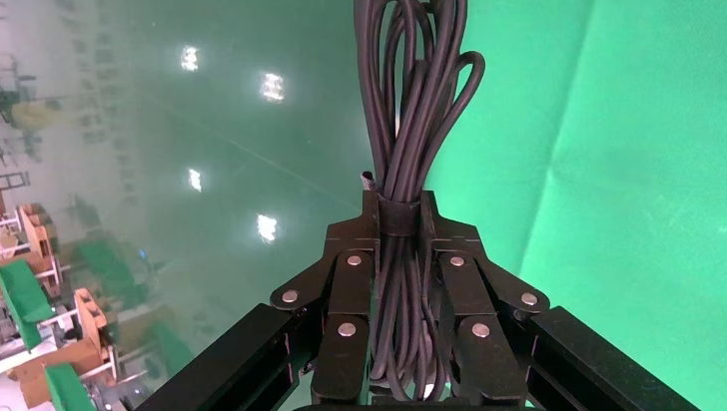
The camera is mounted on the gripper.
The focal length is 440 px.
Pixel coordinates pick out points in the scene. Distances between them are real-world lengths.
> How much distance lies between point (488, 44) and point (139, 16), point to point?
Somewhere around 660 millimetres.
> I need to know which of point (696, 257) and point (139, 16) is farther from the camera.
Point (139, 16) is farther.
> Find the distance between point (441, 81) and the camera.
Its depth is about 144 millimetres.
